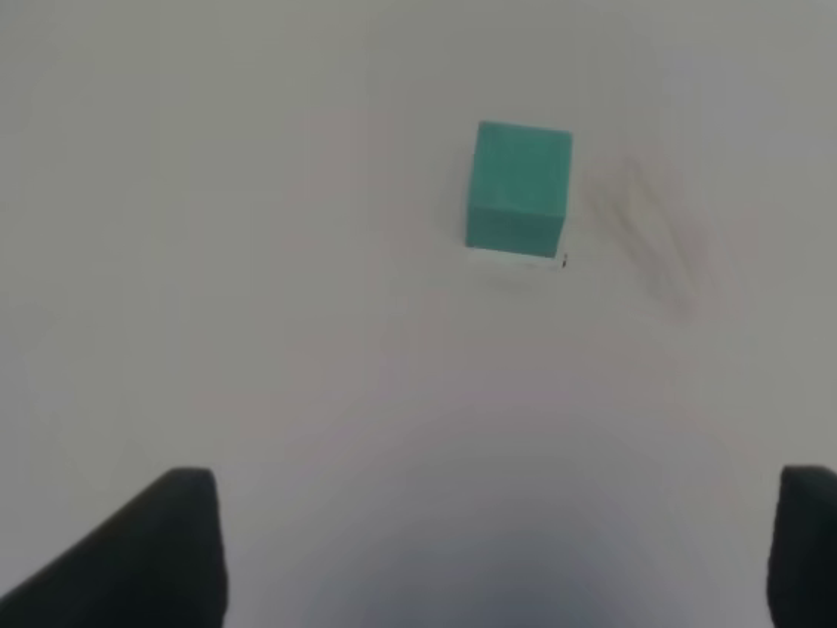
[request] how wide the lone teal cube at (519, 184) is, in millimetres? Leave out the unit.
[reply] 40
